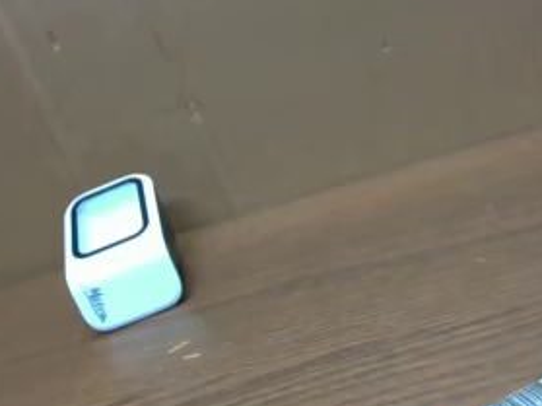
> camera to the spot at pixel x=436, y=20 distance pls
About 56.3 centimetres
> Let me know how far beyond the spot at pixel x=158, y=255 the spot at pixel x=123, y=49 sits along the viewing direction.
About 8.8 centimetres
> i need the depth for the spot at pixel x=138, y=51
About 60.7 centimetres
> I want to know how far the spot at pixel x=78, y=346 is from the camera.
About 53.6 centimetres
> distance the spot at pixel x=525, y=117 and the spot at pixel x=436, y=20
About 12.5 centimetres
